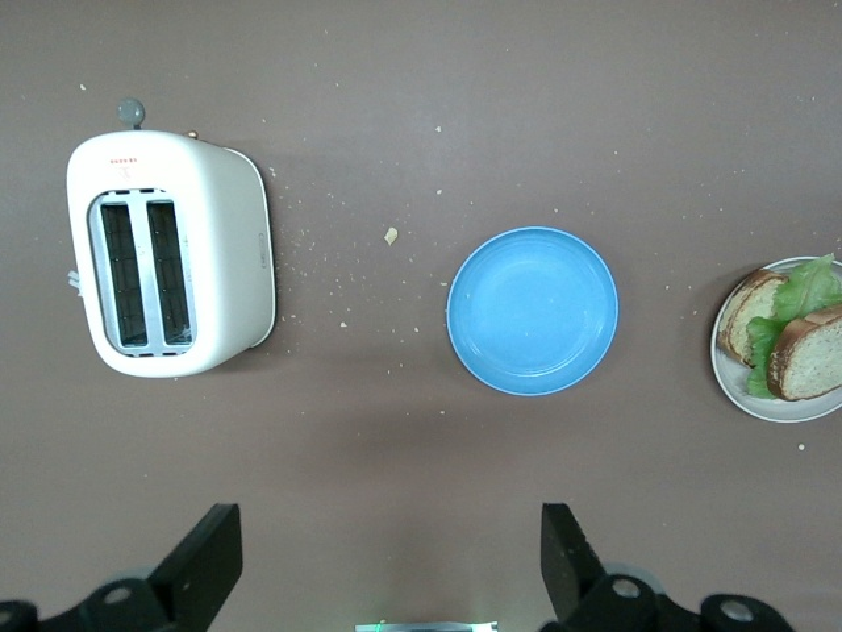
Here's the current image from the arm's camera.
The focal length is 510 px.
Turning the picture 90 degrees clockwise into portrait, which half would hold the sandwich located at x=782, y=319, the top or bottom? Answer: bottom
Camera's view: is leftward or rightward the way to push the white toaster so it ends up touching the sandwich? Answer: rightward
